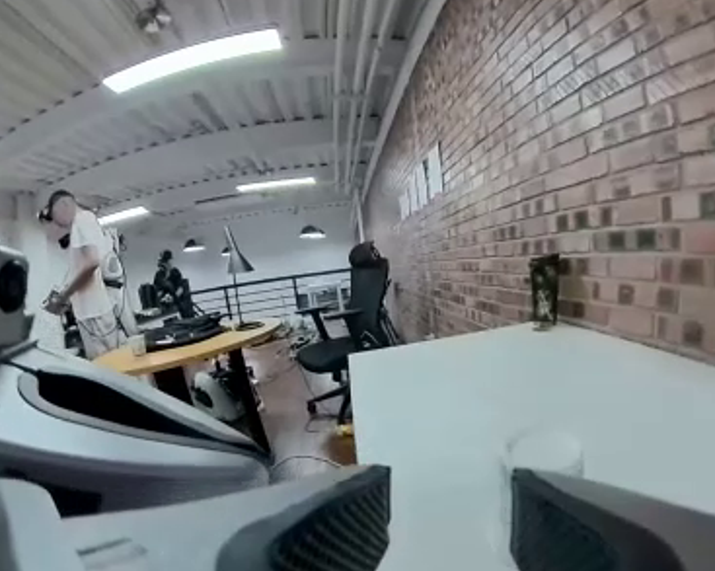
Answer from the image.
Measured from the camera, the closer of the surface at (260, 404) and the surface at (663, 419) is the surface at (663, 419).
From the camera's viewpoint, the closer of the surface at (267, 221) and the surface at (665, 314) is the surface at (665, 314).
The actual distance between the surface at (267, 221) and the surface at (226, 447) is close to 212.9 inches.
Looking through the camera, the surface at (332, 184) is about 199.0 inches away.
